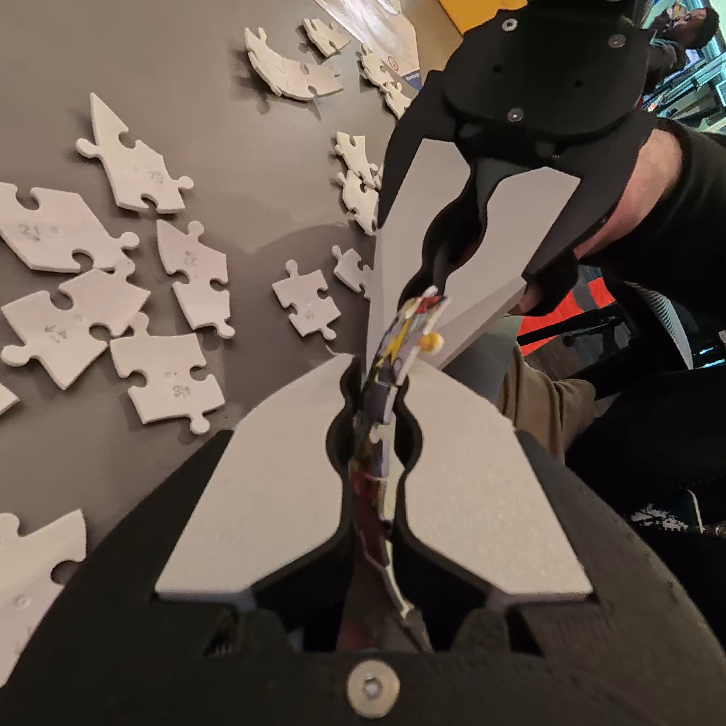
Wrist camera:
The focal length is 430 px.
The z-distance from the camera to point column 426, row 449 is 0.09 m.
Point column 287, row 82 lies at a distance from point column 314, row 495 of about 0.24 m.
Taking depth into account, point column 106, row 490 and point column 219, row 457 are 0.05 m apart.
